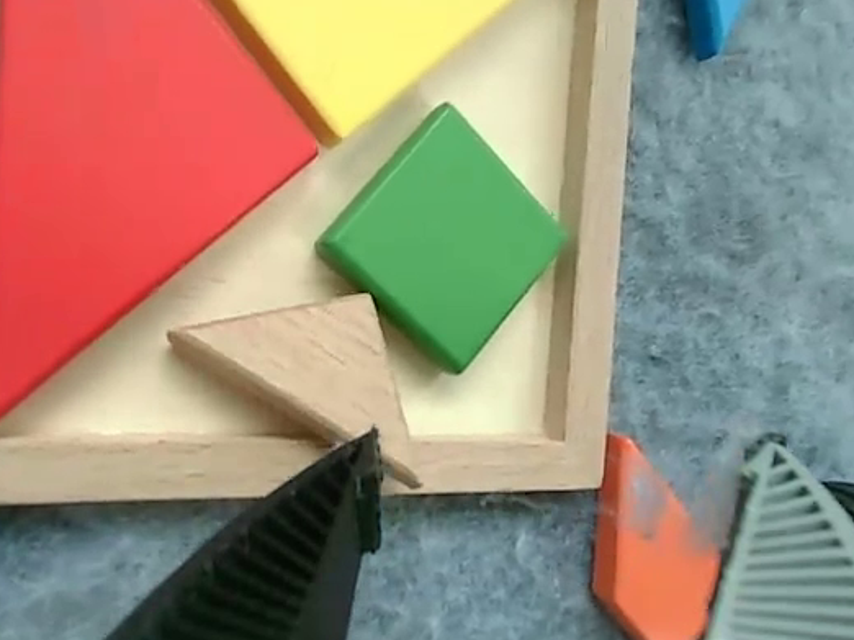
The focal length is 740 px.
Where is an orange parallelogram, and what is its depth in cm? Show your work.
Position in the image: (648, 562)
Opposite edges: (595, 597), (690, 520)
Apparent size = sqrt((690 - 595)**2 + (597 - 520)**2) = 122 px
Real size ~ 2.7 cm
Distance from the camera = focal length * real size / apparent size = 740 * 2.7 / 122 = 16.4 cm
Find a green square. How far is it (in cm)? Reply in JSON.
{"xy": [445, 233], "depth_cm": 13.5}
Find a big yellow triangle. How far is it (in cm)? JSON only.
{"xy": [373, 10], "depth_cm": 12.9}
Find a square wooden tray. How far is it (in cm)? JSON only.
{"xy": [593, 200], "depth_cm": 14.8}
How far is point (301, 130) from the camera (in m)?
0.125
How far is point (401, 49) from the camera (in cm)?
13.0
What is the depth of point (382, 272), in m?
0.130
